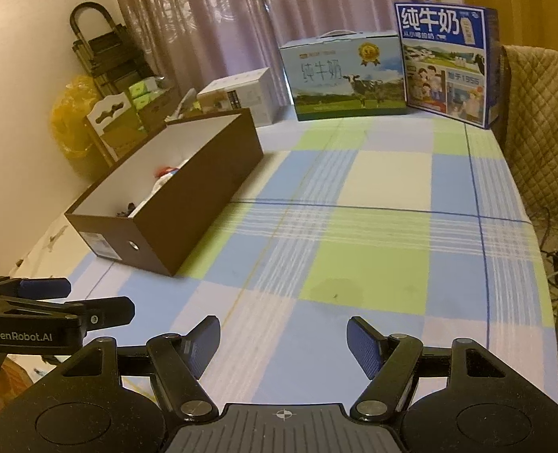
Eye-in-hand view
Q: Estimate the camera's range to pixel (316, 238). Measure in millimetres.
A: Looks like 416 millimetres.
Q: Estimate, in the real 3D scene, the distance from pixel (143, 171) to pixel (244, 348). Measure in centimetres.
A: Around 49.3 centimetres, point to point.
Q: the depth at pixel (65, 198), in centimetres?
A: I'd say 152.8 centimetres.
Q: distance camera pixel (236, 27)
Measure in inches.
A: Looks like 57.6 inches.
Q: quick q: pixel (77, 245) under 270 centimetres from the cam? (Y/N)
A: Y
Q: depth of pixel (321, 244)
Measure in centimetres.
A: 40.4 centimetres.
